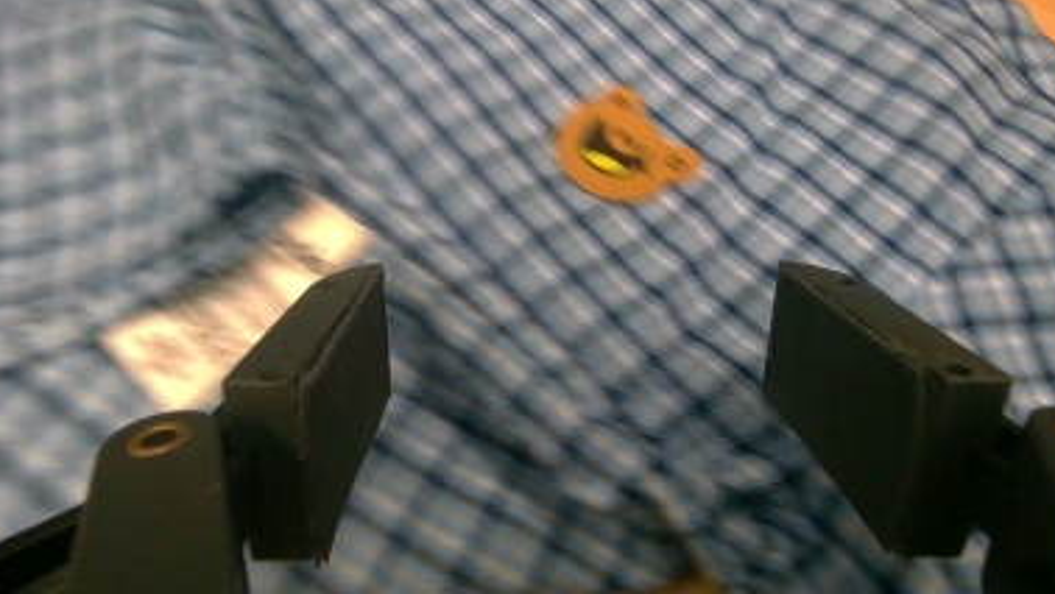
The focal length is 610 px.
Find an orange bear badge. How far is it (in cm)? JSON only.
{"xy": [620, 146], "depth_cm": 14.0}
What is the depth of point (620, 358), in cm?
11.9
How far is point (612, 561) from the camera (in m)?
0.104
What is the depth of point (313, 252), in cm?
12.7
